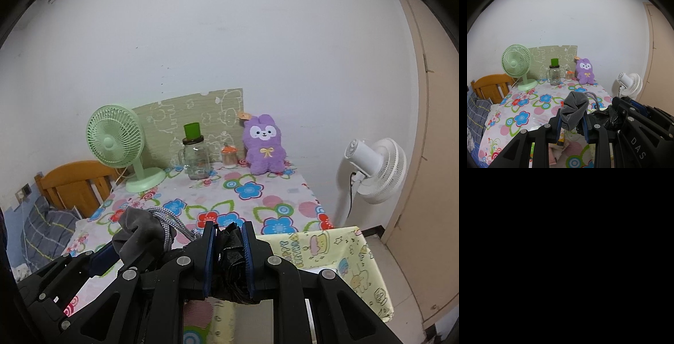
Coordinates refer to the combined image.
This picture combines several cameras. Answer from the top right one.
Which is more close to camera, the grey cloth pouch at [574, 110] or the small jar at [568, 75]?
the grey cloth pouch
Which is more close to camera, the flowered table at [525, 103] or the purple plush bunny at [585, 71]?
the flowered table
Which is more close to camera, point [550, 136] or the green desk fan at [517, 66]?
point [550, 136]
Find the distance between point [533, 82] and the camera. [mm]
552 millimeters
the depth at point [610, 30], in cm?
51.6 centimeters
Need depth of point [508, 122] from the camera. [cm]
25.3 centimeters
